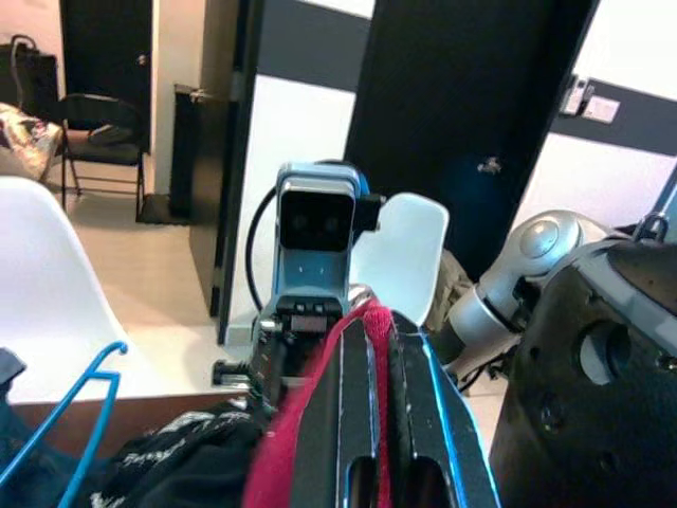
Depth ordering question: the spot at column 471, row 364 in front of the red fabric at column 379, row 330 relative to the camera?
Nope.
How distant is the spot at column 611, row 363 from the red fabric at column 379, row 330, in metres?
Approx. 0.21 metres.
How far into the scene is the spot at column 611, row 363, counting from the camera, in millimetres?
Approx. 243 millimetres.
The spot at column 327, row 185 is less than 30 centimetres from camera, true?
Yep.
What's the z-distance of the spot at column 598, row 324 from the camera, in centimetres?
Approx. 26 centimetres.
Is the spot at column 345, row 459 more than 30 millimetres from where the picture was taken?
Yep.
